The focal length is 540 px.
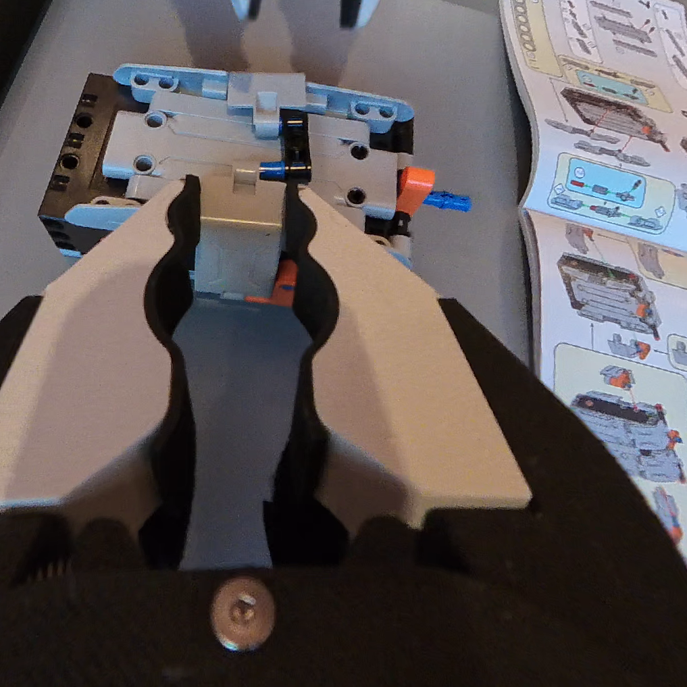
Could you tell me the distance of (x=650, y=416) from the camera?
0.24 metres

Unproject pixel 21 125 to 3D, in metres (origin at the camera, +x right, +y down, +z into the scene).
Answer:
(-0.121, -0.082, 0.176)

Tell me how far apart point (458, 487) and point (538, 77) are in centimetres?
25.6

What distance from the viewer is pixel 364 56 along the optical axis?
24.3 centimetres

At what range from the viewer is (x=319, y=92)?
0.534 feet

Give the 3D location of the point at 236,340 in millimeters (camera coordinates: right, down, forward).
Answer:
(-39, -3, 189)

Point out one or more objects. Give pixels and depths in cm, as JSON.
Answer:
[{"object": "open instruction booklet", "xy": [642, 217], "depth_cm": 26.3}, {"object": "assembly", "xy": [207, 140], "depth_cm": 15.2}]

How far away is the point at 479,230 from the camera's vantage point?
0.24 metres

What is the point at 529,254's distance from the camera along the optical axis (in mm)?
241

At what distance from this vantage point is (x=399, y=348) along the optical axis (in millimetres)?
88

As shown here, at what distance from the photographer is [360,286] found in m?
0.10

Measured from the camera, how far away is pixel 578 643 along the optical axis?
0.06 meters
